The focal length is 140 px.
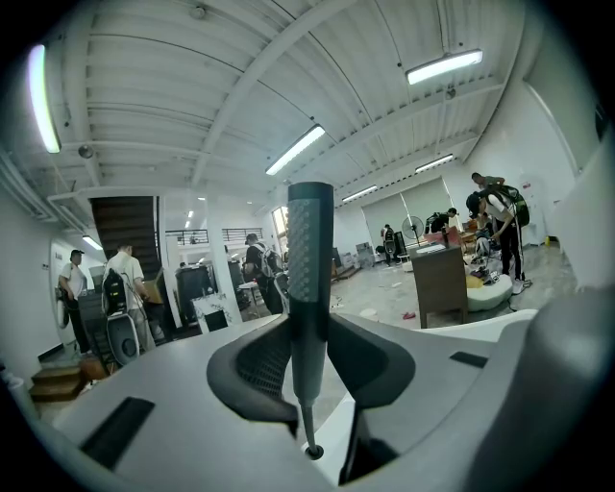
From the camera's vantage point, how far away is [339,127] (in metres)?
2.887

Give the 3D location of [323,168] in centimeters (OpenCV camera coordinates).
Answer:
(45.1, -248.6, 456.4)

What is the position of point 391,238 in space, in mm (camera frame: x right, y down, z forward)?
(3888, -174, 6391)

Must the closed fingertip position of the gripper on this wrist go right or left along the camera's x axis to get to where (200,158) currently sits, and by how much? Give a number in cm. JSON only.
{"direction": "left", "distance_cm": 228.6}

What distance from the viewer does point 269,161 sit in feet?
11.750

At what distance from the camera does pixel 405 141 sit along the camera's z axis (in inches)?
144.03

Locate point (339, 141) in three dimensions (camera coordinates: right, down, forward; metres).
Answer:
(0.796, -2.702, 3.396)

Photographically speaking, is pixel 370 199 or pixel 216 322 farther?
pixel 370 199

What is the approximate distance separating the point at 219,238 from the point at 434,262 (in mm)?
4294

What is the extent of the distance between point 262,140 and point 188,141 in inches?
61.77

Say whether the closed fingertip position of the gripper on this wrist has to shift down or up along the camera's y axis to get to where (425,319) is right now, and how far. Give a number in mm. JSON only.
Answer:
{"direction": "down", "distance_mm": 1029}

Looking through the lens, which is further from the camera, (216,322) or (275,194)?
(275,194)

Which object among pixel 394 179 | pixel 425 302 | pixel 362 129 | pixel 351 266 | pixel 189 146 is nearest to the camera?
pixel 425 302

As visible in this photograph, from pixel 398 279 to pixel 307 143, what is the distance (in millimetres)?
4626

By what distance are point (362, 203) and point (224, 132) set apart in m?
6.289

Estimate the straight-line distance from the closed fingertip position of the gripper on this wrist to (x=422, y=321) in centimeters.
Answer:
242.2

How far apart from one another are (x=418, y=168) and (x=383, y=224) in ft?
9.709

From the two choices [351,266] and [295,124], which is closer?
[295,124]

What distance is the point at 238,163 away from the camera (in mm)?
3215

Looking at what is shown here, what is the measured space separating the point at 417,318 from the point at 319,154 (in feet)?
14.714

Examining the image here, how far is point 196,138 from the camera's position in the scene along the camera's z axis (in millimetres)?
2055

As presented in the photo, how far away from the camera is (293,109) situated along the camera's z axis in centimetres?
218.3

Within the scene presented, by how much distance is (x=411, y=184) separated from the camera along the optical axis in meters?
5.728

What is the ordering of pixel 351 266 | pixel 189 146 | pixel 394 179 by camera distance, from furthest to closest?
pixel 351 266 → pixel 394 179 → pixel 189 146

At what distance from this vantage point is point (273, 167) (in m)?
3.154

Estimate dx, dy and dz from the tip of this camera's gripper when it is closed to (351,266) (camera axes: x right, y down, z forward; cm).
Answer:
(216.2, 122.3, 730.6)

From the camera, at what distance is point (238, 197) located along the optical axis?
4143 millimetres
